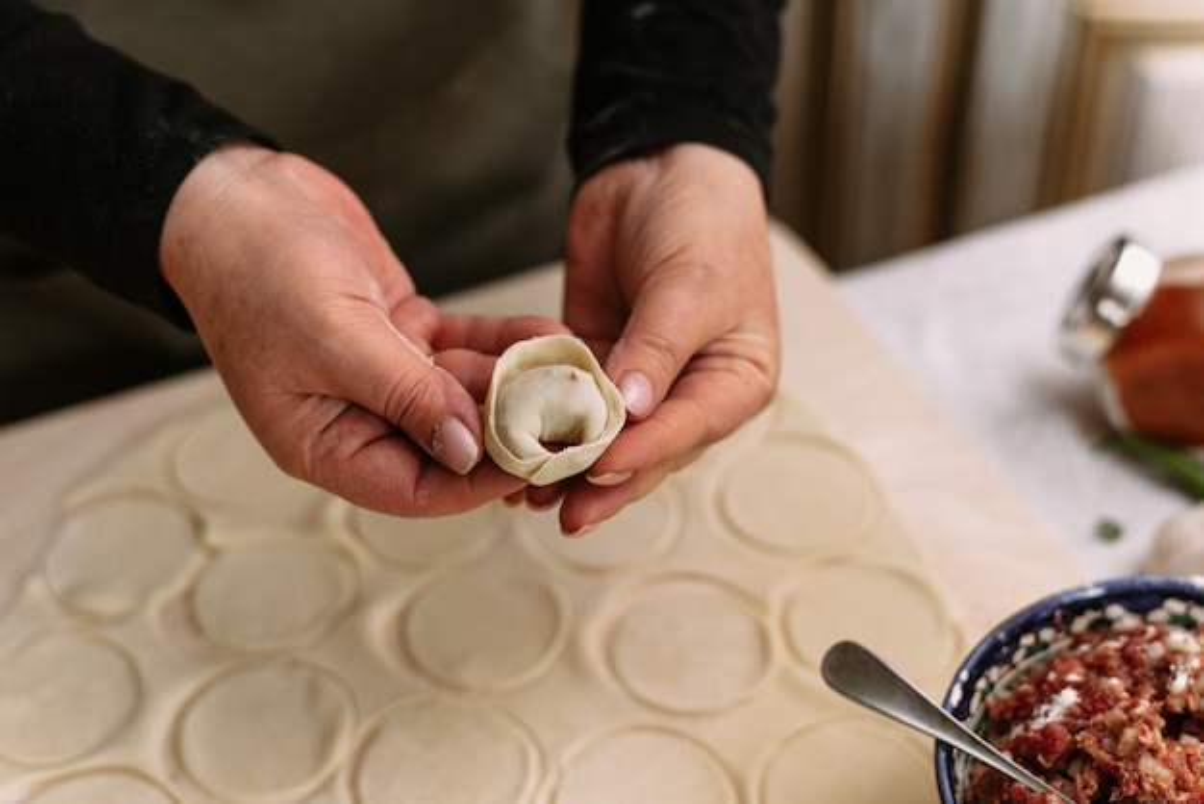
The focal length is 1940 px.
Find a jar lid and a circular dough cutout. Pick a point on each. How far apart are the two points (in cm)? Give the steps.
Jar lid: at (1108, 299), depth ≈ 75.6 cm
Circular dough cutout: at (870, 616), depth ≈ 70.3 cm
Difference across the image ≈ 15.4 cm
Depth difference = 75.6 − 70.3 = 5.3 cm
Total distance = √(difference across the image² + depth difference²) = √(15.4² + 5.3²) = 16.3 cm
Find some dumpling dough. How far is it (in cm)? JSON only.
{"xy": [551, 410], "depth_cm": 61.4}
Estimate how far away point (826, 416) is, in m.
0.792
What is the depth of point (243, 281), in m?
0.644
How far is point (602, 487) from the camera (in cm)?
62.8
